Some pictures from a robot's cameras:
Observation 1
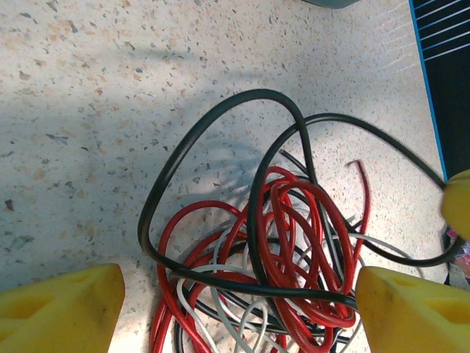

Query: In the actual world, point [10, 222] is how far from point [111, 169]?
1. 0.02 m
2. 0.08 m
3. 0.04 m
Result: 3
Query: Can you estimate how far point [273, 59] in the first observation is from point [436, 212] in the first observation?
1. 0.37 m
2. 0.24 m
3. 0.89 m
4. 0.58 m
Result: 1
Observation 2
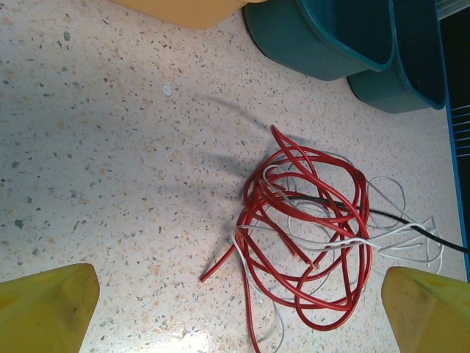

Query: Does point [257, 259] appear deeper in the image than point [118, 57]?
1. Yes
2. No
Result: 1
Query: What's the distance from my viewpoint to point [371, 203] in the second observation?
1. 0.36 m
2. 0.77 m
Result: 1
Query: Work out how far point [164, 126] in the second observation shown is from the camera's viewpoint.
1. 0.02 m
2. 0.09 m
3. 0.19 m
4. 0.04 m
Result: 3
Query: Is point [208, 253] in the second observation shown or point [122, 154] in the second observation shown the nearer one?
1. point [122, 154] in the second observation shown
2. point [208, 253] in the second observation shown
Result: 1
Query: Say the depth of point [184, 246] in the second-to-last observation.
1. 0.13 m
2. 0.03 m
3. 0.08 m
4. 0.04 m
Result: 1
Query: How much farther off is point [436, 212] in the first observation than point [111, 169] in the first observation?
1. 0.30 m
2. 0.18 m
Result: 1
